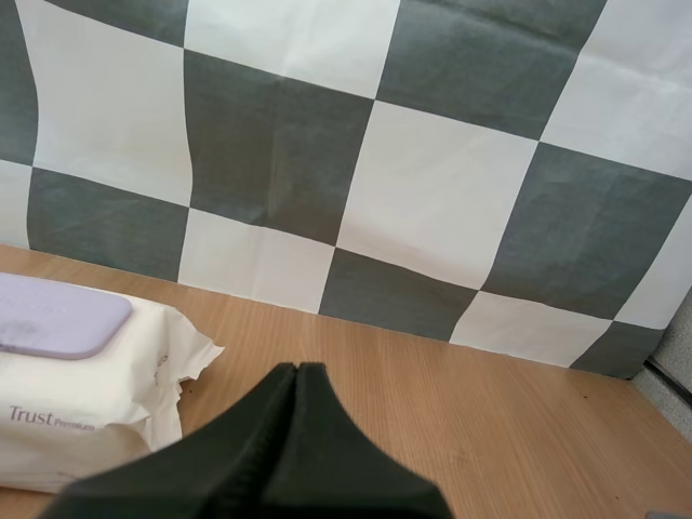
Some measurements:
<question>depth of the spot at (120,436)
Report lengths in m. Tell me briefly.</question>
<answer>Approximately 0.212 meters.</answer>
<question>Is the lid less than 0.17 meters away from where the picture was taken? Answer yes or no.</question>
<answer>no</answer>
